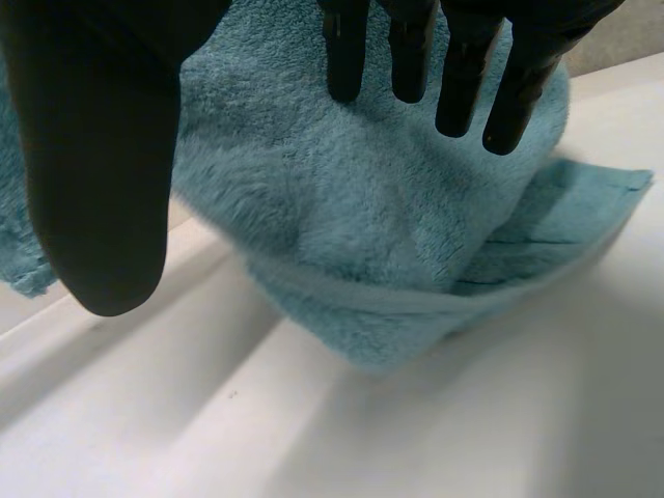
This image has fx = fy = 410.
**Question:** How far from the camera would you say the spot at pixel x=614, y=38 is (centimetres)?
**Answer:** 52.0

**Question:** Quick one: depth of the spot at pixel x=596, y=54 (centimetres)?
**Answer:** 53.7

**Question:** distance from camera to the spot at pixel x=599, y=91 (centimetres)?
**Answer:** 46.6

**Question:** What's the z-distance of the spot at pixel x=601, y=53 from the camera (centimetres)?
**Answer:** 53.3

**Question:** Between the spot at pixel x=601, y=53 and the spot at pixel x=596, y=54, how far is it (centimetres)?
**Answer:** 0.6

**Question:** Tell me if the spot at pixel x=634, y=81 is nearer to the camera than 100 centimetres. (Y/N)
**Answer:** Y

